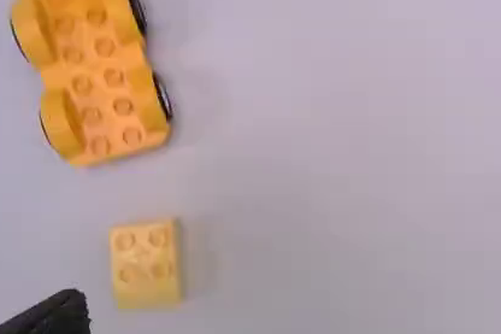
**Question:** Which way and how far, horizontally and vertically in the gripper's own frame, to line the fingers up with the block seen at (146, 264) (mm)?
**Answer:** The gripper should go 85 mm left and 88 mm down.

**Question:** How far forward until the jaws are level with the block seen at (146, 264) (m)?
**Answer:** Roughly 0.116 m.

